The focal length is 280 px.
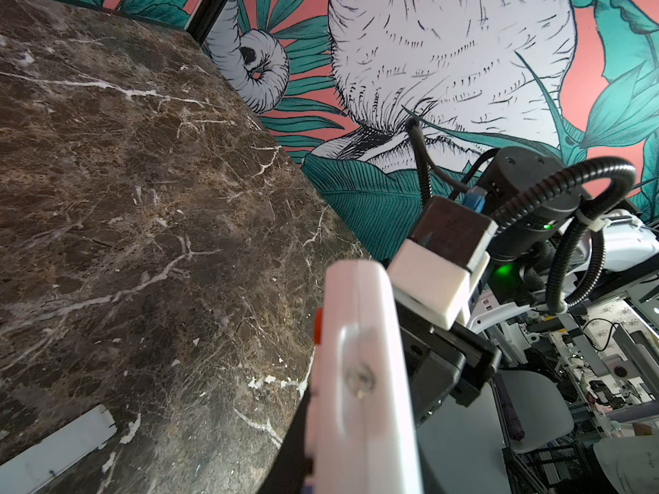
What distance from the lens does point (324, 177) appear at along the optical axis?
0.76 metres

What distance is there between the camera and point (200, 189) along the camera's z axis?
0.43 meters

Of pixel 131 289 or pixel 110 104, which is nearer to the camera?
pixel 131 289

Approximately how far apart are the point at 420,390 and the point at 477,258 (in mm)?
82

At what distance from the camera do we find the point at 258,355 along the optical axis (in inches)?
14.24

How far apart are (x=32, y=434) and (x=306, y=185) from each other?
55.4 centimetres

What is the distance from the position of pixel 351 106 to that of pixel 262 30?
261 millimetres

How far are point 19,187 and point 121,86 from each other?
0.726ft

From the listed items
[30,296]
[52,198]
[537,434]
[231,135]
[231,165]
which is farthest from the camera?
[231,135]

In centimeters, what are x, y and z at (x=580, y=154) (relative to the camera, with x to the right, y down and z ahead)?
(54.9, -19.0, 56.8)

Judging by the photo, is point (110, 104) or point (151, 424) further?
point (110, 104)

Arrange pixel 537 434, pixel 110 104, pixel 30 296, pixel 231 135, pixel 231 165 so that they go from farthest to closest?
pixel 231 135 → pixel 231 165 → pixel 110 104 → pixel 30 296 → pixel 537 434

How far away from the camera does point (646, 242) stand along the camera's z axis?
0.981ft

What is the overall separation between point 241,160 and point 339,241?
264 millimetres

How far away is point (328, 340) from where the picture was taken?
0.07 meters

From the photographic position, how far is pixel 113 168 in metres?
0.35

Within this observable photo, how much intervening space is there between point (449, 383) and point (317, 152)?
0.67 m

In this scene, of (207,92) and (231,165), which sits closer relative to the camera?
(231,165)

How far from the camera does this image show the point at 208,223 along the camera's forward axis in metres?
0.41

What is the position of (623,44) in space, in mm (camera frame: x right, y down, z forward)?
(550, -352, 473)

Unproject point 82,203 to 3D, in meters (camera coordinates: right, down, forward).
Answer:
(-0.253, -0.043, 0.306)

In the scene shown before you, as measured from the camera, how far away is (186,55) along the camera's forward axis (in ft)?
1.89

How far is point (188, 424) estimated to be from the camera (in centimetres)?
8.6
